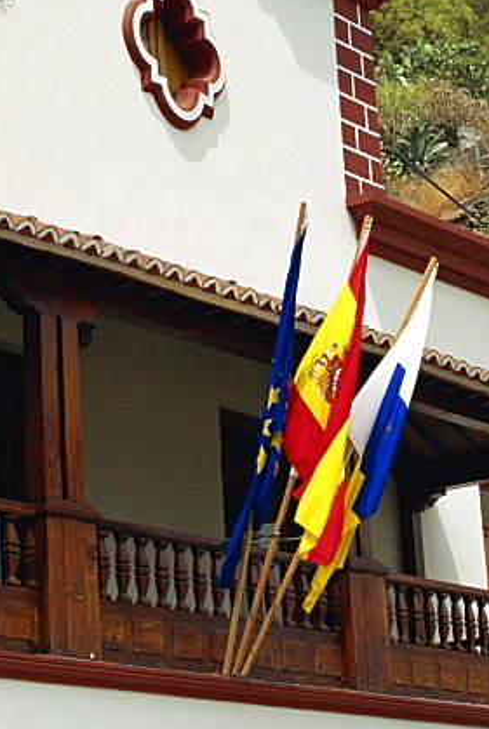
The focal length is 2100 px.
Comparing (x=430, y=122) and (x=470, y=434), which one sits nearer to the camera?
(x=470, y=434)

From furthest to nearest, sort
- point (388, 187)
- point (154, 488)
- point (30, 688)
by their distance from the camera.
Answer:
point (388, 187) → point (154, 488) → point (30, 688)

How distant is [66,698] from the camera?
10475 millimetres

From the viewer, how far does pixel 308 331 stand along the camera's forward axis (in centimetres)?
1202

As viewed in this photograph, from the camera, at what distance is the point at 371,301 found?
15156 millimetres

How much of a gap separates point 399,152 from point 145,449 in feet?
72.3

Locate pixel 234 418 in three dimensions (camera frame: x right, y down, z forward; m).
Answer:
(-0.07, 0.38, 14.91)

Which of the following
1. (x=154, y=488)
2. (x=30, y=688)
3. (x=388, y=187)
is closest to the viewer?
(x=30, y=688)

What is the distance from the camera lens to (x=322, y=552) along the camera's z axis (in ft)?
37.7

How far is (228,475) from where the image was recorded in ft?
48.9

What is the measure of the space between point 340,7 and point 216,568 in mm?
5187

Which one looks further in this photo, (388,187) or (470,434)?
(388,187)

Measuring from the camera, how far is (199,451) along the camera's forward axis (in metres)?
14.5

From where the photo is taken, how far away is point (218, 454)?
14568 millimetres

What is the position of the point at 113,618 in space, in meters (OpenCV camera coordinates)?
(-0.69, 1.34, 11.12)

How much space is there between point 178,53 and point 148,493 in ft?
9.91

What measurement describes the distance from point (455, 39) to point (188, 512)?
103 ft

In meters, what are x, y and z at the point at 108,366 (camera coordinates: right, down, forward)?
(-0.91, 0.01, 13.99)

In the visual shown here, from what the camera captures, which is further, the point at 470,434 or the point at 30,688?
the point at 470,434

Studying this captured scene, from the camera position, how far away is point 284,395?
1149 cm

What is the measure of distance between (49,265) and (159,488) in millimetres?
3600

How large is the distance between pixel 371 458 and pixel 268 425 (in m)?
0.75

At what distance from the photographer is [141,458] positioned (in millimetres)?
14076
